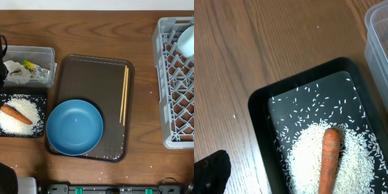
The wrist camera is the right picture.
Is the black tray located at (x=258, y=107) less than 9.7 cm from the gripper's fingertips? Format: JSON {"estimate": false}
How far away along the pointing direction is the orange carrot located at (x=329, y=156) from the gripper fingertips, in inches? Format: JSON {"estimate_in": 5.1}
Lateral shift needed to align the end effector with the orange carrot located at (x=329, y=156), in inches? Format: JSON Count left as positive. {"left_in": -1.2}
